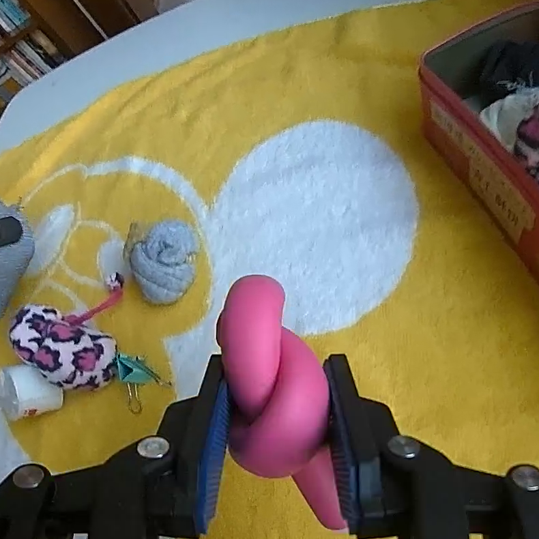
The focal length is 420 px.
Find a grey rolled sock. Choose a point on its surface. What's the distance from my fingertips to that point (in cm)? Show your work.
Where the fingertips would meet: pixel (278, 376), depth ≈ 12.9 cm
Grey rolled sock: pixel (165, 258), depth ≈ 24.4 cm
Ahead = object depth - fingertip depth = 24.4 - 12.9 = 11.5 cm
Right of the fingertips ≈ -6.6 cm
Down from the fingertips ≈ -3.7 cm
Total distance = √(ahead² + right² + down²) = √(11.5² + (-6.6)² + (-3.7)²) = 13.8 cm
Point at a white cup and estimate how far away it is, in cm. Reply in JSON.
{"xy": [28, 395], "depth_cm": 22.9}
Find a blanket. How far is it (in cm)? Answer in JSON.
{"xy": [455, 409], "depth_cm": 18.1}
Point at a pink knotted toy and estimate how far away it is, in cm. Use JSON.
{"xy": [278, 395], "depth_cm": 10.2}
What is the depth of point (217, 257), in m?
0.270
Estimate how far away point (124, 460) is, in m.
0.073
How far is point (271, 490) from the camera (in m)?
0.192
